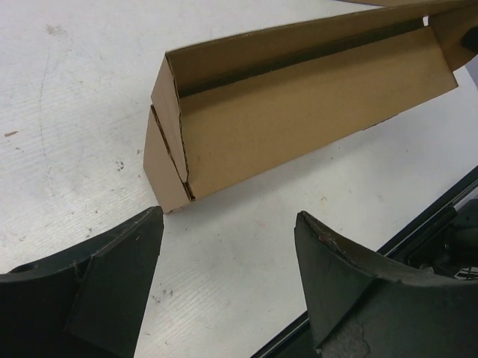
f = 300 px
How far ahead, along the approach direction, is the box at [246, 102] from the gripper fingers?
Close to 7.4 cm.

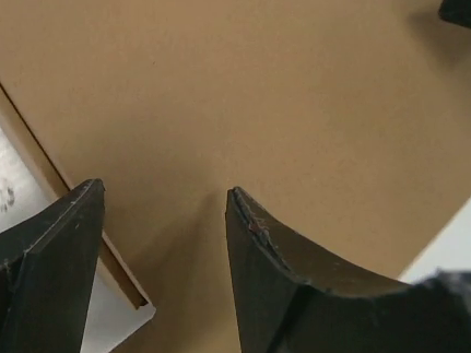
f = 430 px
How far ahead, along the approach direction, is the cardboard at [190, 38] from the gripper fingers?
Close to 6.6 cm.

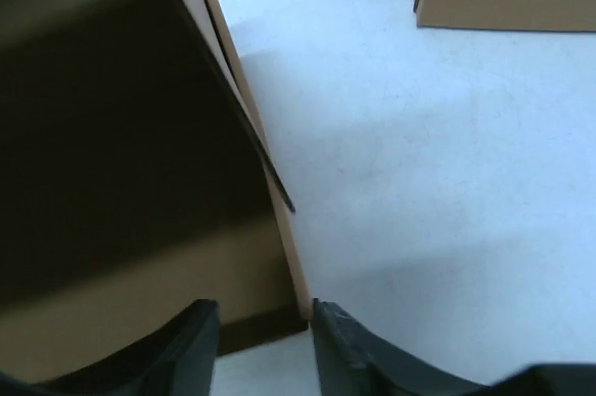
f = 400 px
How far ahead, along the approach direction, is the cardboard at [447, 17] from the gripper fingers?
Close to 17.3 cm.

